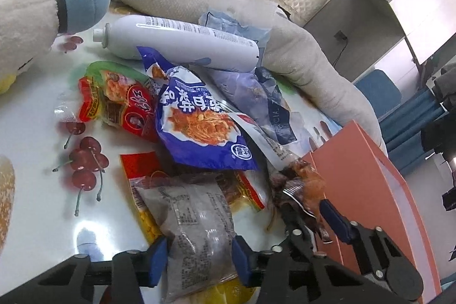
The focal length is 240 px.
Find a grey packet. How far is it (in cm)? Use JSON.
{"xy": [194, 228], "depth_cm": 15.8}
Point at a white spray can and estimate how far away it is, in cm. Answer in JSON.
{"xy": [182, 40], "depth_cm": 25.0}
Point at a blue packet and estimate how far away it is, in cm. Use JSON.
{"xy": [201, 125], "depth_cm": 20.7}
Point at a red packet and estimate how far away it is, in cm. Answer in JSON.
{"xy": [118, 103], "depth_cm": 19.0}
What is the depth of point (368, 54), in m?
1.316
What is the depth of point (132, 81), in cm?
22.0
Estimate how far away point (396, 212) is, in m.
0.192
